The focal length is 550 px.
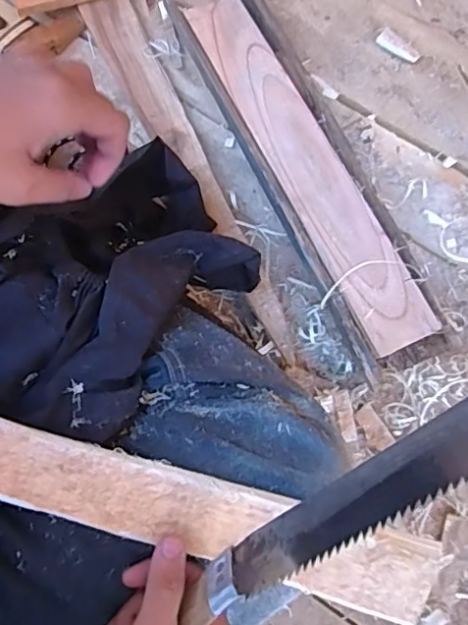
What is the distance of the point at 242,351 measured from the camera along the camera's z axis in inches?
15.98

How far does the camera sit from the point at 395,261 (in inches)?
19.90

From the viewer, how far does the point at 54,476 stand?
321 mm

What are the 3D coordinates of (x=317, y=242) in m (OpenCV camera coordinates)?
(0.073, -0.066, 0.509)

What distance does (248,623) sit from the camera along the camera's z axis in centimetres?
36.5

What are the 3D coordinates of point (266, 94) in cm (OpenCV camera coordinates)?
(2.9, -21.2, 52.5)

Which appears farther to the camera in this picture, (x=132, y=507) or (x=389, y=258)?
(x=389, y=258)

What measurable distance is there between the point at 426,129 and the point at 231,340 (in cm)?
35.2

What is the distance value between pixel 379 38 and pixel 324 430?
0.448 metres

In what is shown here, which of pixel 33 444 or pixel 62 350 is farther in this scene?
pixel 62 350

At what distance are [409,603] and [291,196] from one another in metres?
0.328

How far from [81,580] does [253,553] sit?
0.381ft

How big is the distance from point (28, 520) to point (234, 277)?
0.256 m

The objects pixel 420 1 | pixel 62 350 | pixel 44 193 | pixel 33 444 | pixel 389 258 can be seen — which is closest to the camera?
pixel 44 193

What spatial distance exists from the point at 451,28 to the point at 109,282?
504 millimetres

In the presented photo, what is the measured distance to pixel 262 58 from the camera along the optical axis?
0.532 metres

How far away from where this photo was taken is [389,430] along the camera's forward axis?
0.540 m

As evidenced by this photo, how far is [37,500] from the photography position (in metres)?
0.319

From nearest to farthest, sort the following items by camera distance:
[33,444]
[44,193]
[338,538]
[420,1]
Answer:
[338,538], [44,193], [33,444], [420,1]

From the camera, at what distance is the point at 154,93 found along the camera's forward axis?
552 mm

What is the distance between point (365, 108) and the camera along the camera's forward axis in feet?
1.960

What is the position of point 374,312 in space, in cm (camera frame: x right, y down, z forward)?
(12.0, -0.2, 50.1)

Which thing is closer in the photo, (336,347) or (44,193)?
(44,193)
